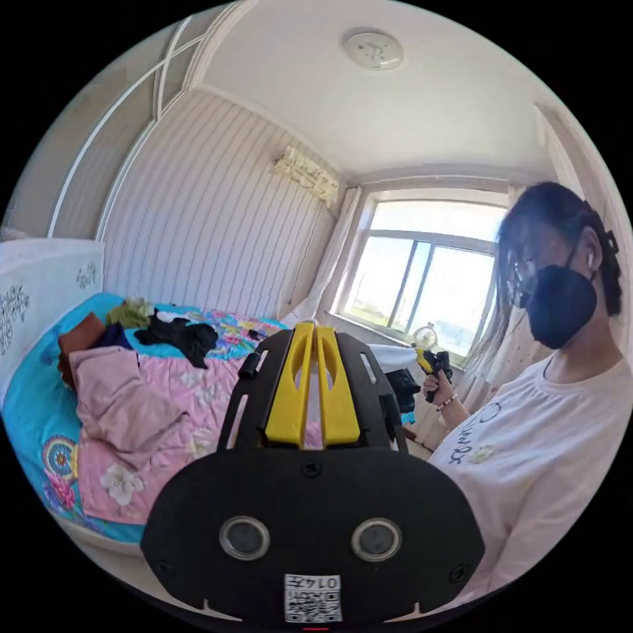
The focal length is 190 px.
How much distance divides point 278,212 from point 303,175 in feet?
2.23

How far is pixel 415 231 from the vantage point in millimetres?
2531

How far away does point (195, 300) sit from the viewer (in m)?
2.15

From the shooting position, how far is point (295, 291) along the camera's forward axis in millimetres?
3206

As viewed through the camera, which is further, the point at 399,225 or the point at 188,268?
the point at 399,225

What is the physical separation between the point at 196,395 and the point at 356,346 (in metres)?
1.03

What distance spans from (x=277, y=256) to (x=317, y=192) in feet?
4.05

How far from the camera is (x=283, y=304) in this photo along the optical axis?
315.6 centimetres

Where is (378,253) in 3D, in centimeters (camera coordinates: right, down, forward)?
(101.3, -118.2, 292.3)

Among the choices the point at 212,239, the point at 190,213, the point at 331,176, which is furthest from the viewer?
the point at 331,176

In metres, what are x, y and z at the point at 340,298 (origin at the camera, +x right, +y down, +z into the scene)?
(0.380, -0.441, 3.223)

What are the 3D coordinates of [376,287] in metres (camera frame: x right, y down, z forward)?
(0.923, -0.575, 2.881)

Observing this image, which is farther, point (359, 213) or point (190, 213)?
point (359, 213)

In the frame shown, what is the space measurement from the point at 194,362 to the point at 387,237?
10.418 ft

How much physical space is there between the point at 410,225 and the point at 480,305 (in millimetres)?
1679

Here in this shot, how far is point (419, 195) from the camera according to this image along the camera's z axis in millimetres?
2351

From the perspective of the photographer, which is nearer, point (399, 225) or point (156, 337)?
point (156, 337)

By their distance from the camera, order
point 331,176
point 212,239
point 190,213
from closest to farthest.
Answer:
point 190,213, point 212,239, point 331,176

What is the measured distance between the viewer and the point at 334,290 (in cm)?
314.1

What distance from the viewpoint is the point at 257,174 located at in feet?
6.48

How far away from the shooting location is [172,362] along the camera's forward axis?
959 mm

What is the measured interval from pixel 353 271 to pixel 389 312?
0.98 meters

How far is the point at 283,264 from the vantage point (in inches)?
112.23
